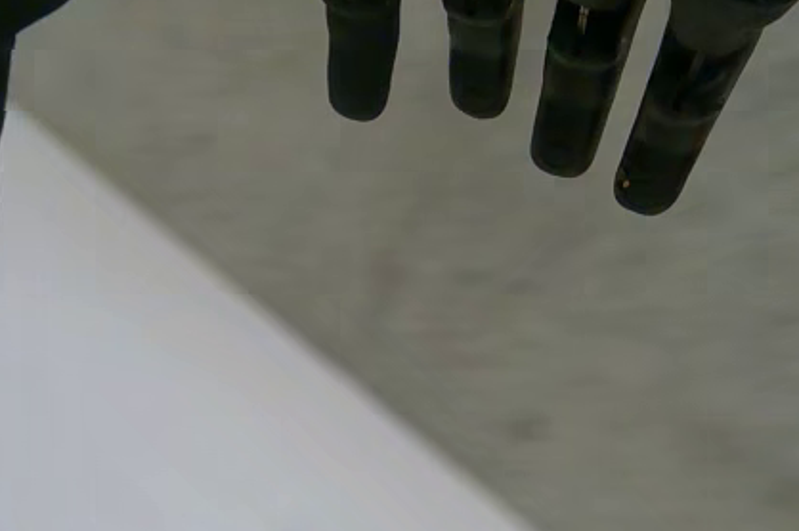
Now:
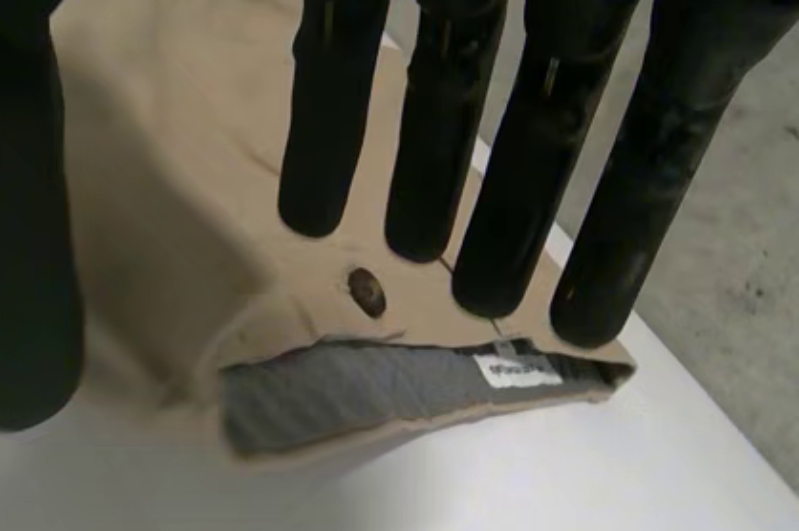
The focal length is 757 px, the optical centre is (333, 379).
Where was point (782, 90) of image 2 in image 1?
[506, 252]
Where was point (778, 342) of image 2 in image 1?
[557, 461]
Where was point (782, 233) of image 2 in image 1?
[536, 369]
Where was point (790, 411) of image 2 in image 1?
[581, 519]
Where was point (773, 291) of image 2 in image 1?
[542, 418]
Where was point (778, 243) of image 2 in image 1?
[536, 377]
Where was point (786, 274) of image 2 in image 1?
[548, 402]
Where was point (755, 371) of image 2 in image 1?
[546, 489]
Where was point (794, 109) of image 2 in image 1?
[519, 266]
